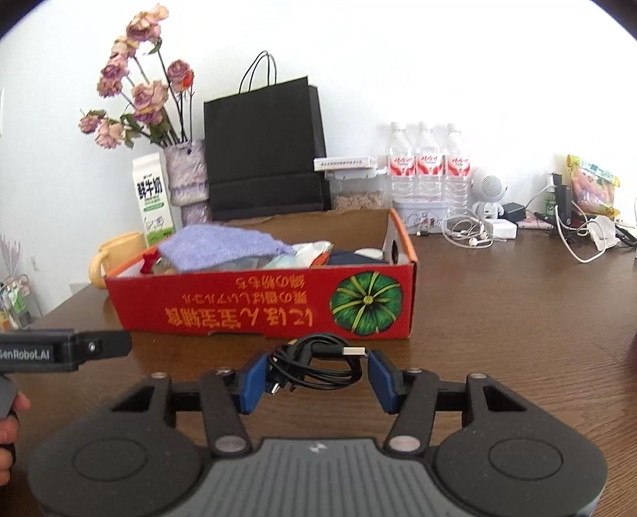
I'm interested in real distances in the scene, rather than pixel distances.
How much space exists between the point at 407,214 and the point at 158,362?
1.550ft

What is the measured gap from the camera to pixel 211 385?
8.3 cm

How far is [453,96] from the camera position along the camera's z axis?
20.25 inches

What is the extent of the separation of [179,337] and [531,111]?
83.0 centimetres

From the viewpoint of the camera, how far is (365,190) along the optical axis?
55.0 centimetres

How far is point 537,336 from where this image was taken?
0.720 ft

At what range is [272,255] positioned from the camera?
312mm

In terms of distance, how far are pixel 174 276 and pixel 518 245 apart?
53.7cm

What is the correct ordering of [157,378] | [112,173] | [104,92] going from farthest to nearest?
[112,173], [104,92], [157,378]

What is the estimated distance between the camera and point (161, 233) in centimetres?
61.5

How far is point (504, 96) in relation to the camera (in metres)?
0.480

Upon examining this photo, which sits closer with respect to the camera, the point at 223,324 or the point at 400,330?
the point at 400,330

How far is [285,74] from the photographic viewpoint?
22.06 inches

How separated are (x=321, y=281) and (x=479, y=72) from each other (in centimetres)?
65.6

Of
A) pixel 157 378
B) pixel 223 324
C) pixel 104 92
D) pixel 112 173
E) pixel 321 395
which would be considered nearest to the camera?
pixel 157 378

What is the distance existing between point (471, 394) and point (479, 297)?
0.262 meters

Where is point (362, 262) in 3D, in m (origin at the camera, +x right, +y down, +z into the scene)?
(0.045, -0.025, 0.307)

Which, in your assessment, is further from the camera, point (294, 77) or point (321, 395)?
point (294, 77)

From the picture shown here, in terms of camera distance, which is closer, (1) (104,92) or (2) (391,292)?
(2) (391,292)

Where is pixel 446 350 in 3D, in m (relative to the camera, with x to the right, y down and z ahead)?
(0.106, 0.053, 0.227)

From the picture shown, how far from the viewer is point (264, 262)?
1.003 ft

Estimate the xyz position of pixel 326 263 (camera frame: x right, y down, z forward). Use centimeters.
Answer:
(0.7, -2.3, 29.8)

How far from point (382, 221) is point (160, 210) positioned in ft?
1.632
